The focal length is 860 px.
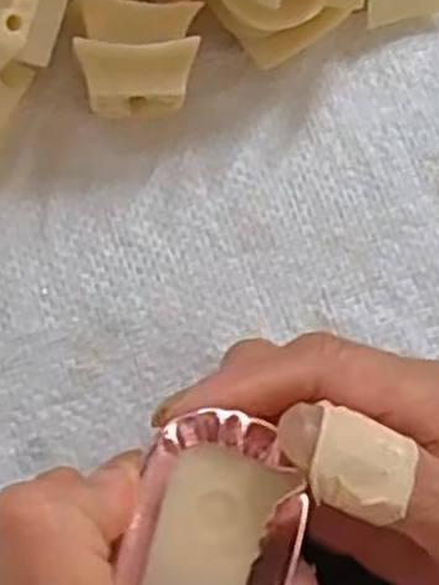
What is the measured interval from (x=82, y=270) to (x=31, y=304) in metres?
0.020

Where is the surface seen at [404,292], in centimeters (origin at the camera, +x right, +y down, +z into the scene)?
(6.1, 0.0, 28.9)

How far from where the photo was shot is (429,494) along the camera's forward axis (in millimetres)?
195

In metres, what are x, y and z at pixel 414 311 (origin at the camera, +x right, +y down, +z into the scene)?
(0.064, 0.006, 0.288)

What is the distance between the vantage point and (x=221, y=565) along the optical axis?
0.197 m

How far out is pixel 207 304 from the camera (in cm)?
28.1

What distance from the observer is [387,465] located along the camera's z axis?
192 millimetres

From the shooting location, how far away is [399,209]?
0.970 feet

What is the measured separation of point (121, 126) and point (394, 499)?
0.533ft

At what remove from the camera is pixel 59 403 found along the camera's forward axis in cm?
26.8

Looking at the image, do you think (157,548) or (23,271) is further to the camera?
(23,271)

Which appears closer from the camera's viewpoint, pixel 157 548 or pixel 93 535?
pixel 93 535

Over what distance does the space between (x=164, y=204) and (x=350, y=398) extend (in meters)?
0.111

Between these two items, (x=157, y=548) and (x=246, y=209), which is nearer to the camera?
(x=157, y=548)

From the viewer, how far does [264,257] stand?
11.29 inches

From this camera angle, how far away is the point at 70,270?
0.917 feet

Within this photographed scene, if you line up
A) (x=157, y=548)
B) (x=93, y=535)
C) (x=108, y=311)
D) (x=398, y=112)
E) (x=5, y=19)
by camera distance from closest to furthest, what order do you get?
1. (x=93, y=535)
2. (x=157, y=548)
3. (x=5, y=19)
4. (x=108, y=311)
5. (x=398, y=112)

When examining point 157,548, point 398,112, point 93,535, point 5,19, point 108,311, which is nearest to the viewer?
point 93,535

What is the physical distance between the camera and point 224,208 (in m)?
0.290

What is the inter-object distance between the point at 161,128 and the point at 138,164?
1.5 cm

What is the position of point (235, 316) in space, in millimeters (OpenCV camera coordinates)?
(5, 8, 281)

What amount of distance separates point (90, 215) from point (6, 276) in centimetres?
3.5
